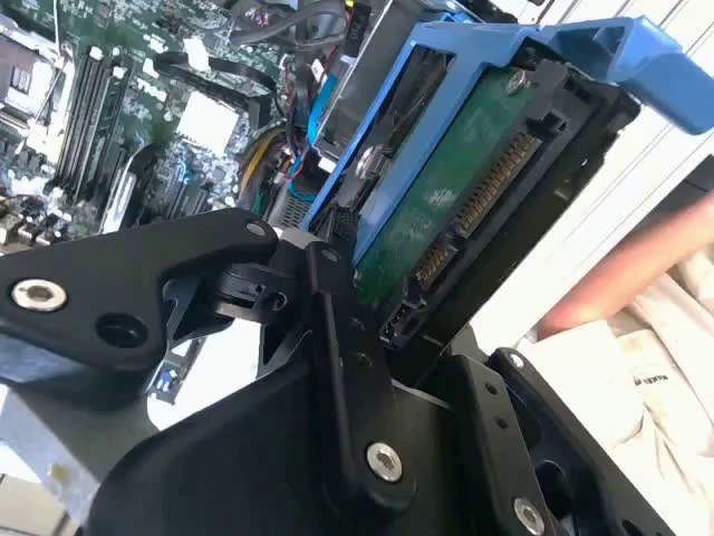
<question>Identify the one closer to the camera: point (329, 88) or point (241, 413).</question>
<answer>point (241, 413)</answer>
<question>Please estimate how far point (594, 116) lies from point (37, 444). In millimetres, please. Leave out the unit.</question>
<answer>107</answer>
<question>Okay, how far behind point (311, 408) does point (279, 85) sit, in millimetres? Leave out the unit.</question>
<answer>315</answer>
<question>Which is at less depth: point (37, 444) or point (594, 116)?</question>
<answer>point (37, 444)</answer>
